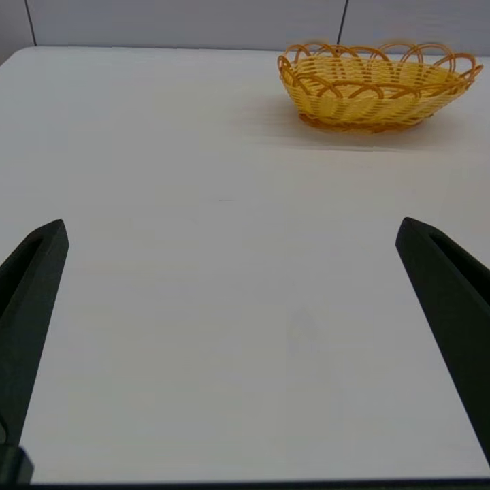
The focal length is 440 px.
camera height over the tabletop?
roughly 0.194 meters
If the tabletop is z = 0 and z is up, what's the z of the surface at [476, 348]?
roughly 0.120 meters
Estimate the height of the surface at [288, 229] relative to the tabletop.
roughly 0.000 meters
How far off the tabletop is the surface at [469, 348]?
roughly 0.119 meters
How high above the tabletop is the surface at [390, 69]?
roughly 0.032 meters
